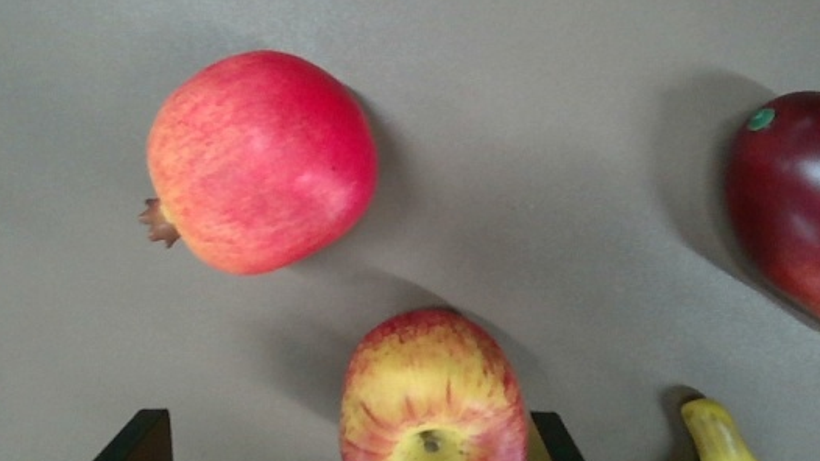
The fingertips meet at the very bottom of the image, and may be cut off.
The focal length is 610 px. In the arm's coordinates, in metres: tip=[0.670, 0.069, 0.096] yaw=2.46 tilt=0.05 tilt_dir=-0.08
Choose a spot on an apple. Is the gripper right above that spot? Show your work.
Apple: at (431, 419)
Going straight down, the gripper lands at: (361, 384)
Gap right in the picture: about 0.023 m
Gap up in the picture: about -0.010 m
Picture right, in the arm's axes = (cos(yaw), sin(yaw)) = (cos(2.46), sin(2.46)) = (-0.777, 0.630)
Picture up, in the arm's axes = (-sin(yaw), cos(yaw)) = (-0.630, -0.777)
Move = gap right * picture right + gap up * picture up = 0.023 * (-0.777, 0.630) + (-0.010) * (-0.630, -0.777) = (-0.012, 0.022) m
Goal = tip + move = (0.670, 0.069) + (-0.012, 0.022) = (0.658, 0.091) m
Distance to move = sqrt((-0.012)^2 + 0.022^2) = 0.025 m
Lined up (within 0.02 m)? 0.025 >= 0.02, so no
